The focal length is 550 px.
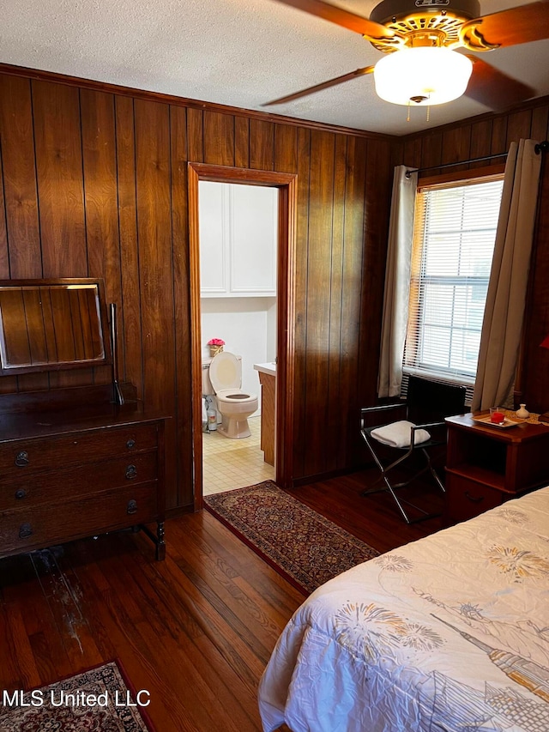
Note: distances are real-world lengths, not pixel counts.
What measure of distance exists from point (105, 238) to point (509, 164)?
2.32 meters

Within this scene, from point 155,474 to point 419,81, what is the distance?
2191 mm

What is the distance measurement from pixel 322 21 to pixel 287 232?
1641 millimetres

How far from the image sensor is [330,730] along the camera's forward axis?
1412 millimetres

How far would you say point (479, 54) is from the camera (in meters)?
2.40

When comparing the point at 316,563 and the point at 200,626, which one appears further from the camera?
the point at 316,563

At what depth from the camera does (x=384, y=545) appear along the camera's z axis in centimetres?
315

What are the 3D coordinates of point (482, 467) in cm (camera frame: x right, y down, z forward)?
(121, 59, 323)

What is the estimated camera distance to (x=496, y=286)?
3.29 m

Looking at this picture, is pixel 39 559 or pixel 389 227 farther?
pixel 389 227

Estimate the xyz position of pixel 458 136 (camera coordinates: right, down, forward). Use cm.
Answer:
(120, -150, 362)

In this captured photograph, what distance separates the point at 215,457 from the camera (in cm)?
469

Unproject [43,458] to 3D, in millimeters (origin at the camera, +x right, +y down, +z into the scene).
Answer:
(-1065, 427, 2553)

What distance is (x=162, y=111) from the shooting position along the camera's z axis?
10.2 ft

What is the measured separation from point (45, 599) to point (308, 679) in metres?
1.67

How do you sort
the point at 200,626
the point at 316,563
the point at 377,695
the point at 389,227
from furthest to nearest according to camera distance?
the point at 389,227, the point at 316,563, the point at 200,626, the point at 377,695

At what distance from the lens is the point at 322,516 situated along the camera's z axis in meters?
3.53

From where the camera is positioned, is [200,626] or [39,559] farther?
[39,559]

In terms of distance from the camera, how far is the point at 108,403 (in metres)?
3.09

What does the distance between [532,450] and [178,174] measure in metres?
2.51

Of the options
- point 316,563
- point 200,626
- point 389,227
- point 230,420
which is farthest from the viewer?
point 230,420

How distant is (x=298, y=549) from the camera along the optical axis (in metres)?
3.09

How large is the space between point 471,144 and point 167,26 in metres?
2.18
